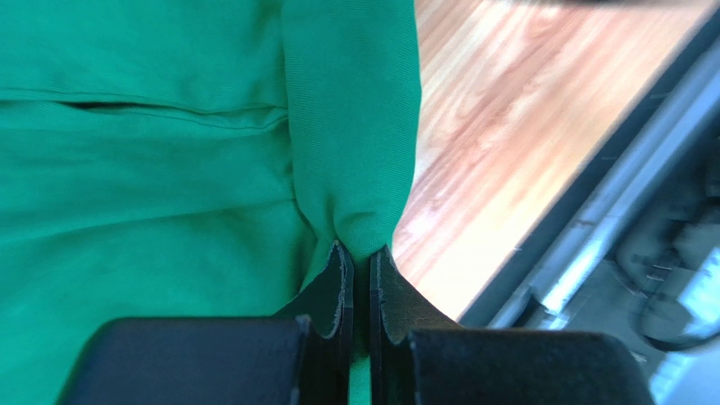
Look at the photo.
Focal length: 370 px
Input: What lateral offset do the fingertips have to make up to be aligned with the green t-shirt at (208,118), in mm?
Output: left 59 mm
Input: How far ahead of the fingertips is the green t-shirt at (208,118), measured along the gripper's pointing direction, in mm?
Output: 32 mm
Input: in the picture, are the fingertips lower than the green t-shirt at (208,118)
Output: yes
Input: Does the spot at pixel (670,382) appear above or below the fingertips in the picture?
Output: below
